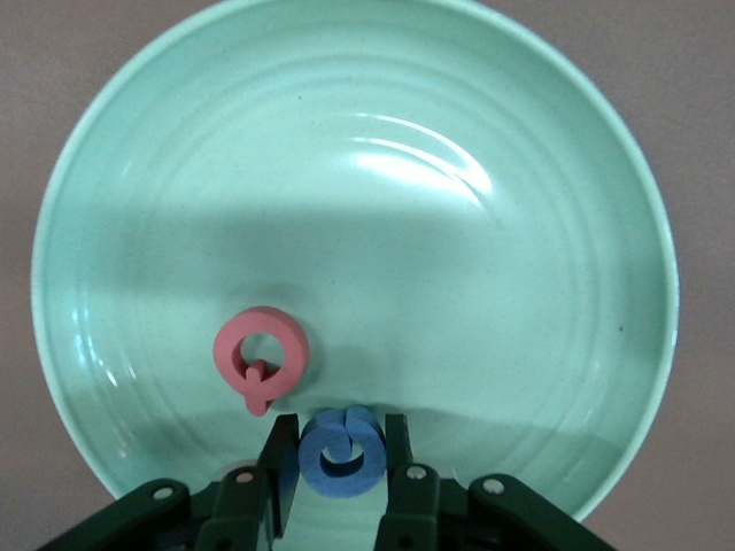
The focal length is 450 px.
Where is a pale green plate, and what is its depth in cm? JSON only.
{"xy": [518, 288], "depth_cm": 15.2}
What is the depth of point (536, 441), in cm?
15.6
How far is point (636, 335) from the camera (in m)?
0.137
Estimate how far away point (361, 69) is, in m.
0.140
